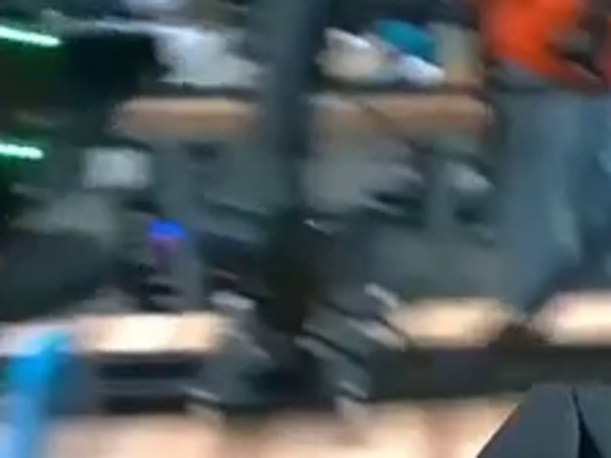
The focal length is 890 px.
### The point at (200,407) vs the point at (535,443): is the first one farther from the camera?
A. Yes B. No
A.

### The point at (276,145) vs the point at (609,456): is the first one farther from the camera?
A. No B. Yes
B.

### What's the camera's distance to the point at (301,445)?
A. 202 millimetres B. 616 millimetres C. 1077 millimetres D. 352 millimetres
B.

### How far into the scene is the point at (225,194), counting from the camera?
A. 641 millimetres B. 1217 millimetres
A.

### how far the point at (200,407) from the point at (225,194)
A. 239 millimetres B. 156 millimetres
B.

